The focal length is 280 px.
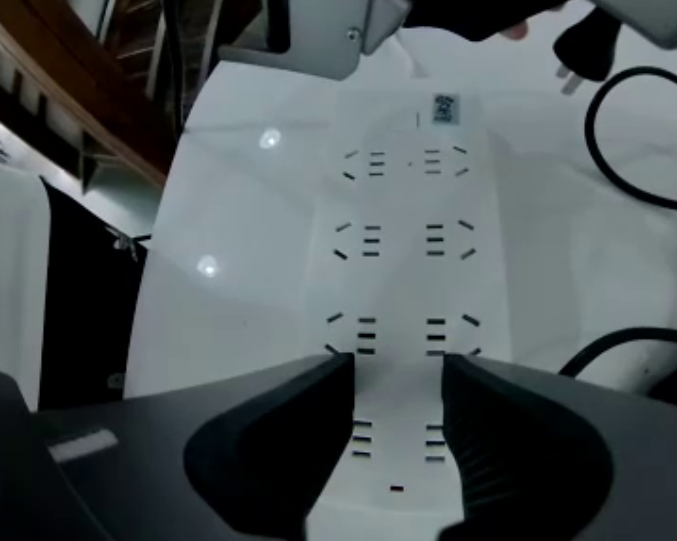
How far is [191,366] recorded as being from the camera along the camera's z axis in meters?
0.192

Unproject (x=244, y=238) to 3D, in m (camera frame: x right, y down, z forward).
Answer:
(-0.067, -0.021, 0.203)

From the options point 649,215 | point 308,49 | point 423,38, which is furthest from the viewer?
point 423,38

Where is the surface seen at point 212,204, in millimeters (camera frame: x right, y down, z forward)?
(-100, -49, 217)

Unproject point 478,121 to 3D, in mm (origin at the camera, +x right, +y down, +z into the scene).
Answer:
(68, -73, 117)

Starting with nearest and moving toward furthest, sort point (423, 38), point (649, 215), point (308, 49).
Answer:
1. point (308, 49)
2. point (649, 215)
3. point (423, 38)

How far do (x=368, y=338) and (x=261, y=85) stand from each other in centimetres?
24.1

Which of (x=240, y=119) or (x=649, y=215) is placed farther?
(x=240, y=119)

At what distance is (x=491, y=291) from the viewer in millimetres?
108

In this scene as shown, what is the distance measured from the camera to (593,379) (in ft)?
0.381

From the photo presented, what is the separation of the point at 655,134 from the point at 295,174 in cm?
28.2

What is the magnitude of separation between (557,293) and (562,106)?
144 mm

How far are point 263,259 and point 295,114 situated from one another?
119 mm

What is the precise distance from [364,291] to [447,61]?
0.675ft

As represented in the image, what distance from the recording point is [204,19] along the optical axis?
32.85 inches

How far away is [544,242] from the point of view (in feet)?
0.458

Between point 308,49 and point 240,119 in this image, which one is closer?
point 308,49

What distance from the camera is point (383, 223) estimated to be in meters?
0.122

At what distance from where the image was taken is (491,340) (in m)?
0.105

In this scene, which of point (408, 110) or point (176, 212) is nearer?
point (408, 110)

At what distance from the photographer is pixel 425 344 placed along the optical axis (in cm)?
11.1

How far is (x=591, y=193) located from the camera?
0.133 metres

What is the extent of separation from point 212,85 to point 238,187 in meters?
0.138
